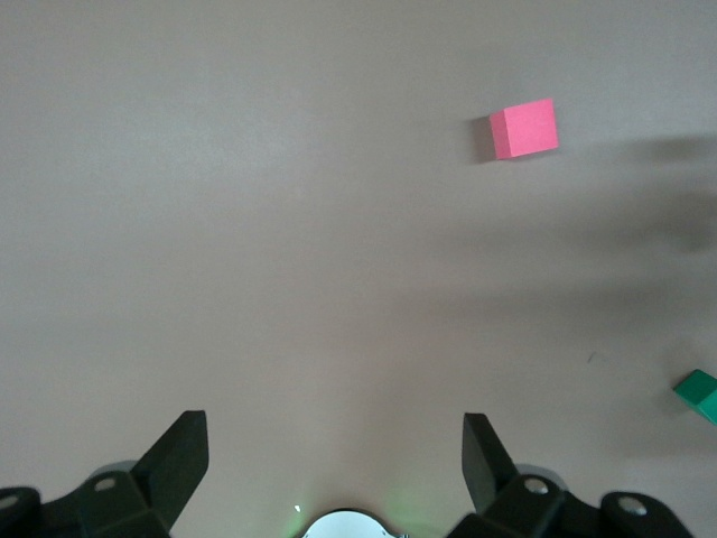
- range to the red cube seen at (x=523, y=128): 52.7 centimeters.
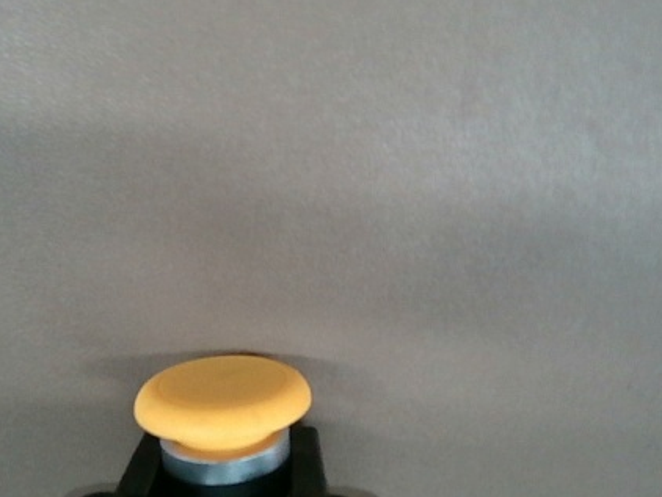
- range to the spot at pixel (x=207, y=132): 14.1 centimeters.
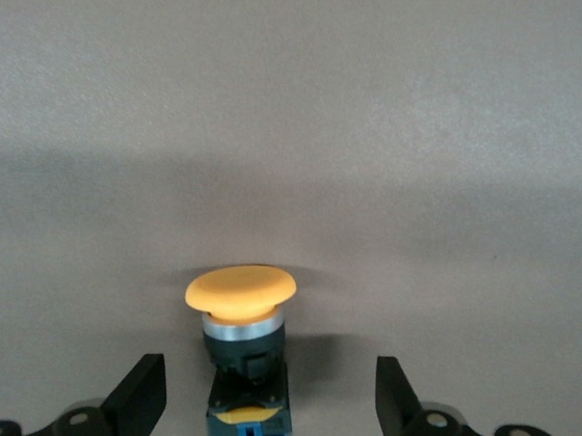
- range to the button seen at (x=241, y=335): 13.4 centimeters.
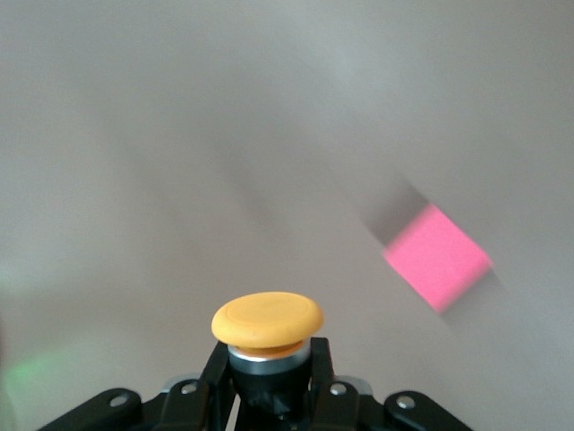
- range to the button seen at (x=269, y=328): 12.5 centimeters.
